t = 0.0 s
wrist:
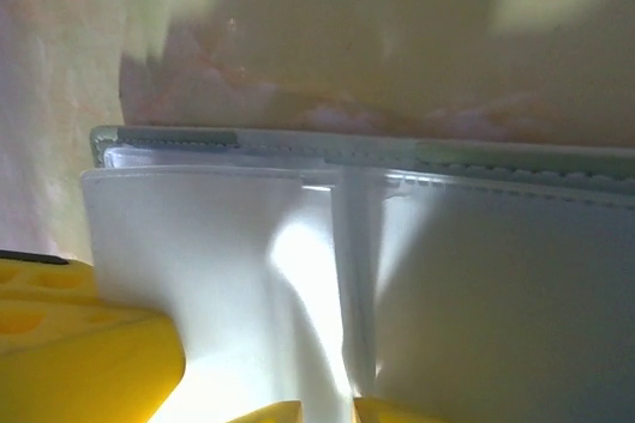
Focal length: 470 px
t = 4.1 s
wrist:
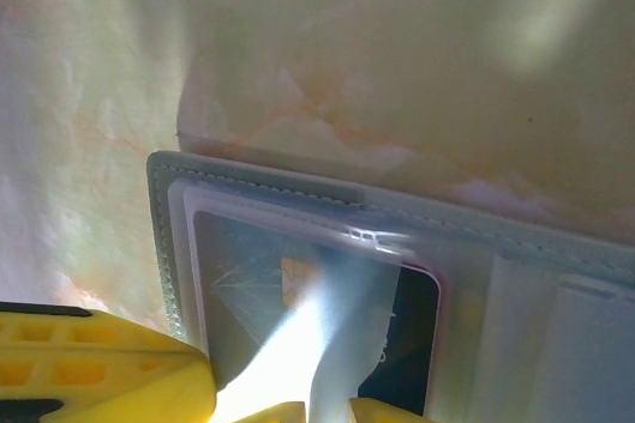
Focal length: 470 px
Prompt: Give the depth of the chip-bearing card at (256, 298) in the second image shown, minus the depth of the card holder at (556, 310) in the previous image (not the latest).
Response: 0.036 m

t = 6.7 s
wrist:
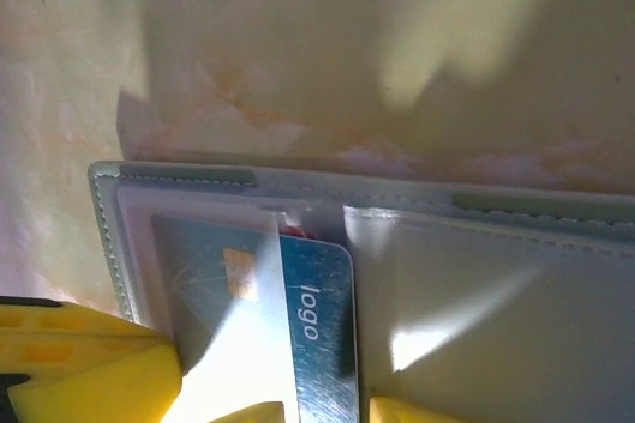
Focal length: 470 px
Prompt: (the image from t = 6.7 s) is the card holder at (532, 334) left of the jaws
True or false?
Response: false

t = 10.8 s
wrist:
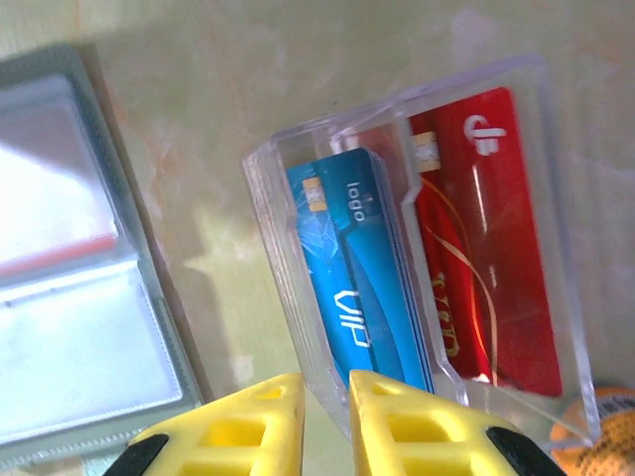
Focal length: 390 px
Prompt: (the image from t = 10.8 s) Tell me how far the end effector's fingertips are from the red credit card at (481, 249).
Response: 0.056 m

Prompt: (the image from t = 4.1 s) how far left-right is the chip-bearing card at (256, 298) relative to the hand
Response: left: 0.015 m

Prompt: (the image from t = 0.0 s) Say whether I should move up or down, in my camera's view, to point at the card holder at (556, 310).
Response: up

